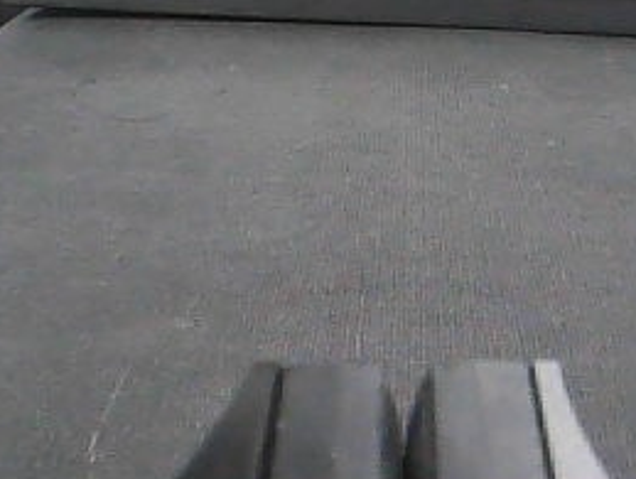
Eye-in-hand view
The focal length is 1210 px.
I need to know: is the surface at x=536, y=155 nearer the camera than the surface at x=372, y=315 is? no
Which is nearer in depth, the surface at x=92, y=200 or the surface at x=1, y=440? the surface at x=1, y=440
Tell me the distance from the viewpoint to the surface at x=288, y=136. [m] 0.710 m
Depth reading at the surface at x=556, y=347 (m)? 0.485 m
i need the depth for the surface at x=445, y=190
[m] 0.639 m
